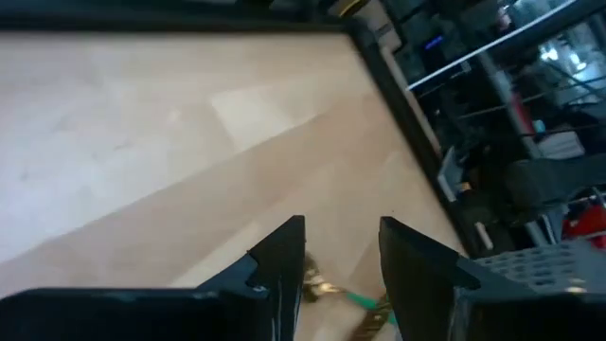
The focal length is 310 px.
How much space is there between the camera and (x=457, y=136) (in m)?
0.69

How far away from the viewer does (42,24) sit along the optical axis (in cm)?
15.6

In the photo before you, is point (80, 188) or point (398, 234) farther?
point (80, 188)

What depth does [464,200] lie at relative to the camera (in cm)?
53.1

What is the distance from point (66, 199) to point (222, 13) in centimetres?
19.0

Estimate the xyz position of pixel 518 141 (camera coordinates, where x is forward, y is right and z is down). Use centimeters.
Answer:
(74.0, 51.9, -7.8)

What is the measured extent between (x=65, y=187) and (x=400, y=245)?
15.1 cm

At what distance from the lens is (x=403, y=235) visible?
83 millimetres

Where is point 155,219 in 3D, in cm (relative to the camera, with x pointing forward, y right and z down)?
(16.8, -8.2, 2.5)

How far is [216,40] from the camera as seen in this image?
257 millimetres

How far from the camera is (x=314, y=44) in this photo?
15.56 inches

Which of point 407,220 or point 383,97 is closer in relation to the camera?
point 407,220

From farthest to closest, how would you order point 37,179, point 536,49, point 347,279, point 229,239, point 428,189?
point 536,49 > point 428,189 > point 347,279 > point 229,239 > point 37,179

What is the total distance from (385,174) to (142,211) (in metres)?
0.31

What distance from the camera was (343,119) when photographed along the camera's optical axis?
37.6cm

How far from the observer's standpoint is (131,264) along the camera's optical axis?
0.493 ft

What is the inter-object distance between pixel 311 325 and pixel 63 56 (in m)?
0.23

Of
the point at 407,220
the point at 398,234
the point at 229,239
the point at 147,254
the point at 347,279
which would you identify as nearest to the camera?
the point at 398,234

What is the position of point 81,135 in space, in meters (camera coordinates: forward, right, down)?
(0.155, -0.114, -0.019)

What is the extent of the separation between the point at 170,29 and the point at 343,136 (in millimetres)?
209

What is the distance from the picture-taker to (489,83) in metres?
0.73

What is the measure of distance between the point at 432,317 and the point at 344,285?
8.23 inches
